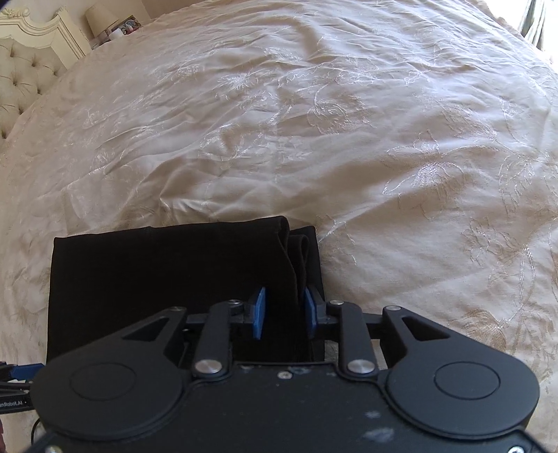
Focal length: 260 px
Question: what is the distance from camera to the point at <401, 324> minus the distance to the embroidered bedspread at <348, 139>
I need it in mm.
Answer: -124 mm

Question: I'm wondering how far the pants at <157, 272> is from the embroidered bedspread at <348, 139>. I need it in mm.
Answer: 176 mm

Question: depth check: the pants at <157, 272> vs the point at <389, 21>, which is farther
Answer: The point at <389, 21>

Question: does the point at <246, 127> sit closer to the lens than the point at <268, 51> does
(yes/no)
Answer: Yes

